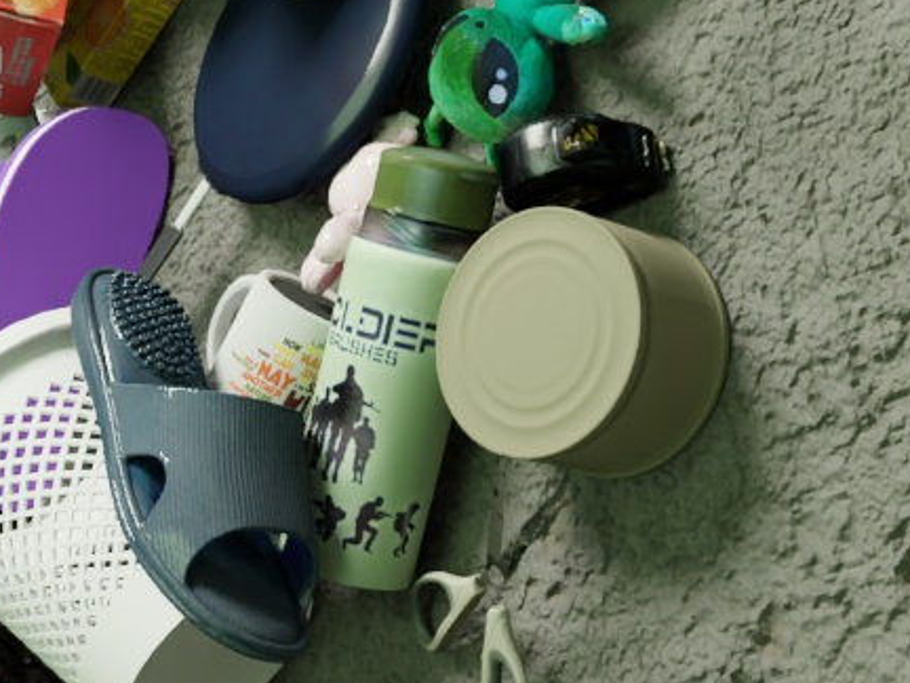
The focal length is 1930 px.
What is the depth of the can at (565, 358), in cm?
95.7
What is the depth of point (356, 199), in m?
1.058
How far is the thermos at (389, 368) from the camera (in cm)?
102.9
